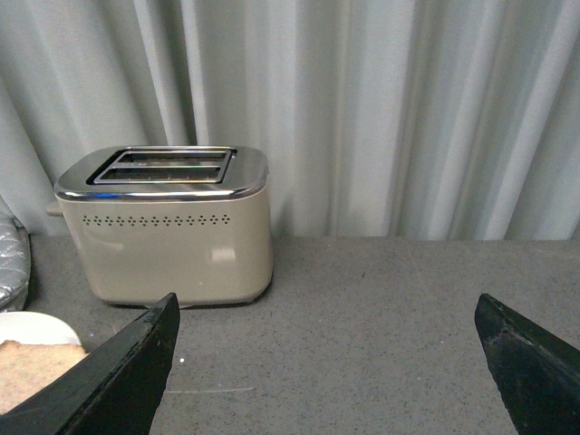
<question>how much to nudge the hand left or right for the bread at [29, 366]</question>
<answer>Estimate: 26.3 cm left.</answer>
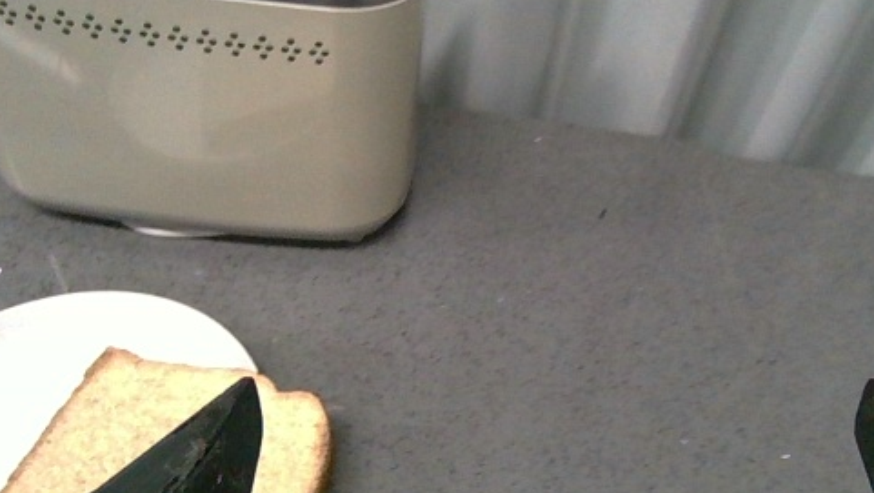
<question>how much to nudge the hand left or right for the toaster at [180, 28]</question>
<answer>Estimate: 15.4 cm left.</answer>
